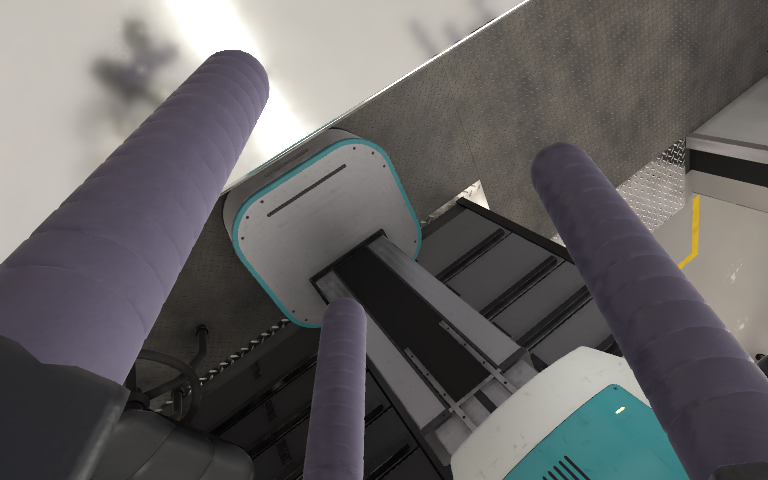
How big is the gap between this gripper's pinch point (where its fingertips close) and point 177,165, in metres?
0.081

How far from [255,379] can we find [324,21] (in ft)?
4.425

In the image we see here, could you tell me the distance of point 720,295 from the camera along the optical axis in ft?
10.682

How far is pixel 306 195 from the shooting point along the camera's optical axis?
1.153 m

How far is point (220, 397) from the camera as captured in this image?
4.672 feet

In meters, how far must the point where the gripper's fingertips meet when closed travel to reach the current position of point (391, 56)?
0.197

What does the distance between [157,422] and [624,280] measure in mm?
1007

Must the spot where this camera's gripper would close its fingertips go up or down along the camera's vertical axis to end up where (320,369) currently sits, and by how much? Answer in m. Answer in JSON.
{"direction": "down", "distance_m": 0.057}

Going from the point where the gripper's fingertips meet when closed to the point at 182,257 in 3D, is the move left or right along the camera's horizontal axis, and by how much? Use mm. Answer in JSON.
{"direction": "left", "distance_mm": 28}

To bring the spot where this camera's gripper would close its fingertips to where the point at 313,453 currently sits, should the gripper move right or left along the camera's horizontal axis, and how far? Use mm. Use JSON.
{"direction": "left", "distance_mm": 19}

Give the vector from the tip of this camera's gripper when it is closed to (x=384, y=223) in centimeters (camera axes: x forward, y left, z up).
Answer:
(116.0, -0.2, 3.5)

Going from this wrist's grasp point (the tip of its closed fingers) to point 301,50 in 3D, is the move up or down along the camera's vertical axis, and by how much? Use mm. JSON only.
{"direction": "up", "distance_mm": 105}

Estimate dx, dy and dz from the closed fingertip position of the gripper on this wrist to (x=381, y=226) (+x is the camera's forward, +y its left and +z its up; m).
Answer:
(1.159, 0.007, 0.026)

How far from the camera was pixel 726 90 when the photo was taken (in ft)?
7.511

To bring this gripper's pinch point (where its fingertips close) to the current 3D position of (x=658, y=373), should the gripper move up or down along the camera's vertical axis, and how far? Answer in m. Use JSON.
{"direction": "down", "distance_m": 0.037}

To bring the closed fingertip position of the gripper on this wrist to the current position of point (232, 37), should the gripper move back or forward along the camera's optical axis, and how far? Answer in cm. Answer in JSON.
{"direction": "forward", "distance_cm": 11.3}

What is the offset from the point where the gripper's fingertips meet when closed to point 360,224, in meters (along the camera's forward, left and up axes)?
(1.123, 0.068, 0.031)

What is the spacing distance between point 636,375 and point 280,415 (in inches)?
52.50

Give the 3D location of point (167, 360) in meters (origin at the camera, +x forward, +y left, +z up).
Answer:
(1.159, 0.582, -0.324)

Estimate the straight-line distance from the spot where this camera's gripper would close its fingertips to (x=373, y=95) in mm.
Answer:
188
